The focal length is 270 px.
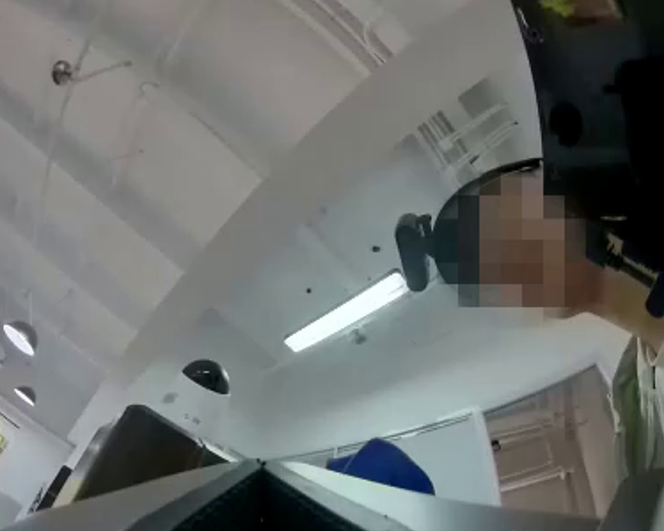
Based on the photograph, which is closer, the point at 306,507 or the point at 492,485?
the point at 306,507

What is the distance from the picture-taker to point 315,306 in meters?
3.215

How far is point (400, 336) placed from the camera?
311.2 cm

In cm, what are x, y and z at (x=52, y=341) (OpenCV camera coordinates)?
(-461.5, 102.3, 281.5)

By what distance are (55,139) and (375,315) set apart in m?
3.736

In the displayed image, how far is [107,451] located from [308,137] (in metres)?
0.959

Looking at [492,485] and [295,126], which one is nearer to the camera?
[492,485]

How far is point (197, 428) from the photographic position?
0.204 meters

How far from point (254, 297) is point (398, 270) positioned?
1.818m

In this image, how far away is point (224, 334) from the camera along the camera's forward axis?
3.342m

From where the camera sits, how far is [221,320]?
337.4 centimetres

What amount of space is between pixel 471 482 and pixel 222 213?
10.439 feet

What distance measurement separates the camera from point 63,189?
210.8 centimetres

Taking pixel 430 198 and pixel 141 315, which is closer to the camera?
pixel 430 198

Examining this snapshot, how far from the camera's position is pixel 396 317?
327.8cm

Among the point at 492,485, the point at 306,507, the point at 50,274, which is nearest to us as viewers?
the point at 306,507

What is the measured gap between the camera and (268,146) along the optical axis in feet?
7.718

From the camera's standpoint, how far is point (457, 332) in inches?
107.34

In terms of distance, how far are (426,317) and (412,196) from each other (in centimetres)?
133.8

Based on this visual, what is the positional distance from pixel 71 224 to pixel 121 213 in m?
0.747

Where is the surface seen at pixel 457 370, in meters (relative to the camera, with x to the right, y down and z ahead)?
(1.224, 0.924, 2.408)

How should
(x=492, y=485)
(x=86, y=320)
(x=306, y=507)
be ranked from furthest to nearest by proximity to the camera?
(x=86, y=320) > (x=492, y=485) > (x=306, y=507)

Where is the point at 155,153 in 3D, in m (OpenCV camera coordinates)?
(-1.630, -1.196, 2.266)
